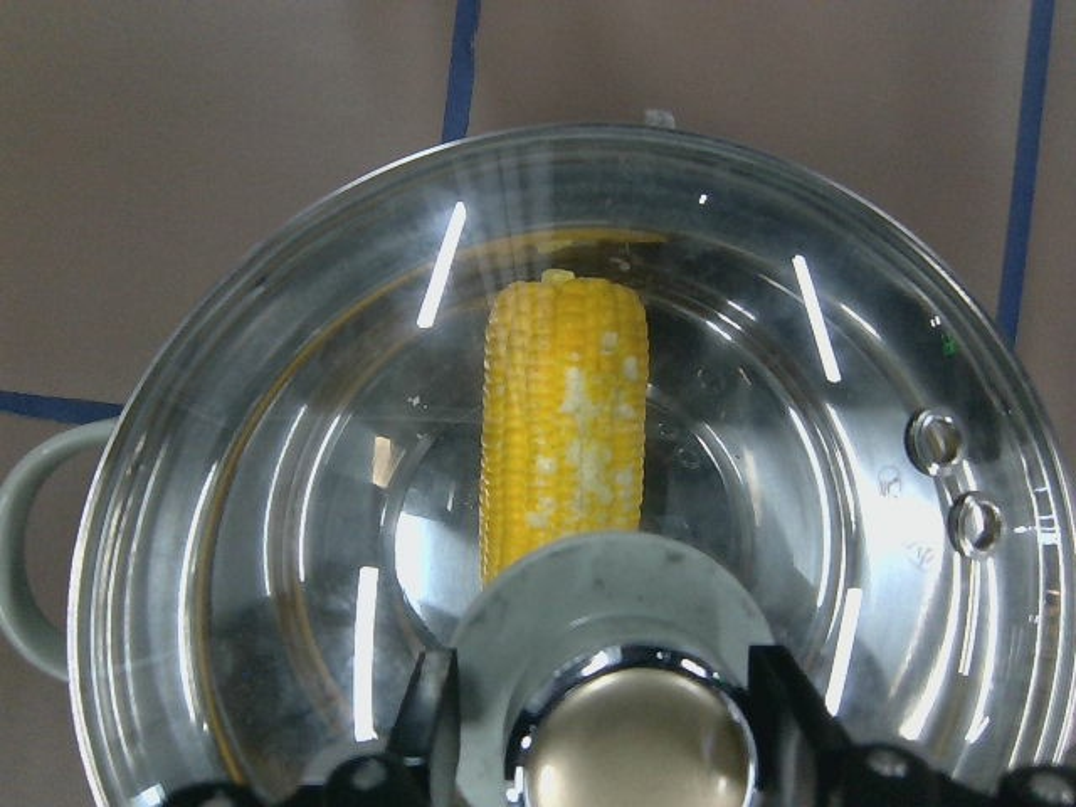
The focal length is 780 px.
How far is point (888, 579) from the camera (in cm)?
24.5
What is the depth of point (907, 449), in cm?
22.9
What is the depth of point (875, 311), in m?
0.211
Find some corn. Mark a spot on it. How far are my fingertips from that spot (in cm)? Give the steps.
Where the fingertips would meet: pixel (599, 685), depth ~ 16.0 cm
Corn: pixel (565, 335), depth ~ 22.4 cm
Forward = object depth - fingertip depth = 22.4 - 16.0 = 6.4 cm
Right of the fingertips ~ -0.5 cm
Down from the fingertips ~ -7.7 cm
Distance = sqrt(forward**2 + right**2 + down**2) = sqrt(6.4**2 + (-0.5)**2 + (-7.7)**2) = 10.0 cm
